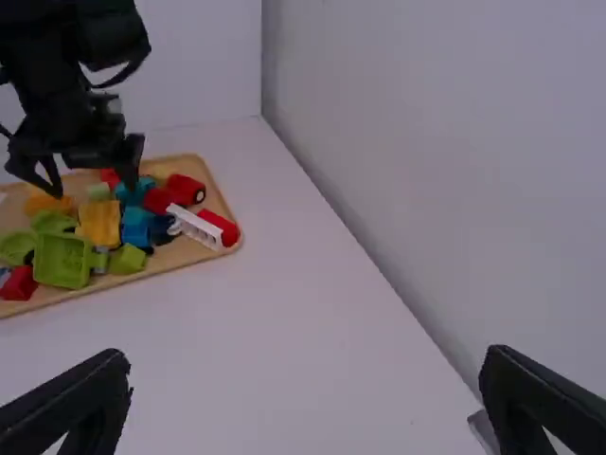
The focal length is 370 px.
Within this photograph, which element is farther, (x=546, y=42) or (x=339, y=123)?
(x=339, y=123)

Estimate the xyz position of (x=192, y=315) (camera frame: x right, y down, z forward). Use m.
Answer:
(-0.141, 0.105, 0.468)

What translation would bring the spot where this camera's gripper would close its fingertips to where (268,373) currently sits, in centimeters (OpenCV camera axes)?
(-4.2, 12.7, 32.8)

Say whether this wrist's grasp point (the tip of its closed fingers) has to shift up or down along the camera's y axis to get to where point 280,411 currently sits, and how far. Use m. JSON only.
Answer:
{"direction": "down", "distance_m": 0.157}

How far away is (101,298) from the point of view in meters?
0.472

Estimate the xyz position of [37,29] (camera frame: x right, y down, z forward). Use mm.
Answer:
(-226, -171, 312)

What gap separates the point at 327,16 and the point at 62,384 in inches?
24.73

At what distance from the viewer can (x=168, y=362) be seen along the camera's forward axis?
42.0 centimetres

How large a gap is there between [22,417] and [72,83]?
38.3 cm

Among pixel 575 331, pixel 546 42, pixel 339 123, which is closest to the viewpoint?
pixel 546 42

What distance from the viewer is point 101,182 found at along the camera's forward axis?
0.625 meters

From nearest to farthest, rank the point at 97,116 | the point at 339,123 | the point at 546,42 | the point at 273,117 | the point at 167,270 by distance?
1. the point at 546,42
2. the point at 97,116
3. the point at 167,270
4. the point at 339,123
5. the point at 273,117

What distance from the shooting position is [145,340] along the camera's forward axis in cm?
43.6

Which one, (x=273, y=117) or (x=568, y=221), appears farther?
(x=273, y=117)

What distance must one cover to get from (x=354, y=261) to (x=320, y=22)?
0.389m

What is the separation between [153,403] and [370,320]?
273 millimetres

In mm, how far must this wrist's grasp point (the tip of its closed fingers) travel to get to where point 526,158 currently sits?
333

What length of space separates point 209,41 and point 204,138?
0.188m

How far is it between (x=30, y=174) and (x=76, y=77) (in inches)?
5.13

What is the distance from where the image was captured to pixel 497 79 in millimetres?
348

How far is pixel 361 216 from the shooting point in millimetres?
618

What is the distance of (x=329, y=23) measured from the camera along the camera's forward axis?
1.894 feet

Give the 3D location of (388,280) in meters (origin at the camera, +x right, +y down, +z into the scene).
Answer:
(0.132, 0.075, 0.583)

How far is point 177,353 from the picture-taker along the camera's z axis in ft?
1.410

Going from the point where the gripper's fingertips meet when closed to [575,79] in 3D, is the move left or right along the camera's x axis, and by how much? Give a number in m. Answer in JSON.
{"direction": "right", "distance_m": 0.213}

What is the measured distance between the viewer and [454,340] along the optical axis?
0.476m

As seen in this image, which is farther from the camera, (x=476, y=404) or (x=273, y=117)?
(x=273, y=117)
